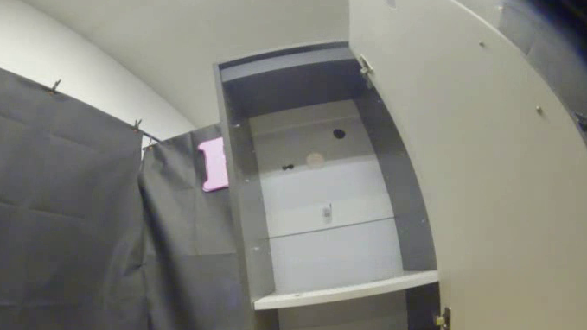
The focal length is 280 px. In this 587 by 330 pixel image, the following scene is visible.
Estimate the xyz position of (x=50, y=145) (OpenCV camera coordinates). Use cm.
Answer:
(-98.4, -16.3, 83.5)

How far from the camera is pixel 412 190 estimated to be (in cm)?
58.0

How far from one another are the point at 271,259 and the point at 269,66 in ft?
1.95

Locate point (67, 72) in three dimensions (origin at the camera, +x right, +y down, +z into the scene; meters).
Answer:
(-1.535, -0.915, 1.456)

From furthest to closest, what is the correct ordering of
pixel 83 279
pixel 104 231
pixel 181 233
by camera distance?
1. pixel 181 233
2. pixel 104 231
3. pixel 83 279

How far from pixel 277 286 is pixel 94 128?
122.3 cm

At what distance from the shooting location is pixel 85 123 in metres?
1.08

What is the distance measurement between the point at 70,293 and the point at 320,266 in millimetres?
895

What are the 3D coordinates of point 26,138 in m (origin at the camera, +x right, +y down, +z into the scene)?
(-1.017, -0.203, 0.720)

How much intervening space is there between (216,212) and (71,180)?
674mm

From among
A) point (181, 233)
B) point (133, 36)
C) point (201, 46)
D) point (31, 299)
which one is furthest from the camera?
point (201, 46)

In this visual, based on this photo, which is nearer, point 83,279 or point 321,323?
point 321,323

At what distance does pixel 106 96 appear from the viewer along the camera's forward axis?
182.2cm

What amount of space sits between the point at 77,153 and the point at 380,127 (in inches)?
47.45

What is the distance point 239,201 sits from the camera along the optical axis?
0.51m

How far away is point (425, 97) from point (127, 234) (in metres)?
1.25

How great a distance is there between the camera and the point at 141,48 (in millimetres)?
2122

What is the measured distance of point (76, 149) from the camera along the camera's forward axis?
97.2 centimetres

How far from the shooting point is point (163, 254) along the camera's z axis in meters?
1.06

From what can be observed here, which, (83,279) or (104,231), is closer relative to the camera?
(83,279)

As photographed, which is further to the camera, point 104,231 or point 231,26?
point 231,26

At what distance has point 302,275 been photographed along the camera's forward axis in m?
0.70

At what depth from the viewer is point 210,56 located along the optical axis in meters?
2.44
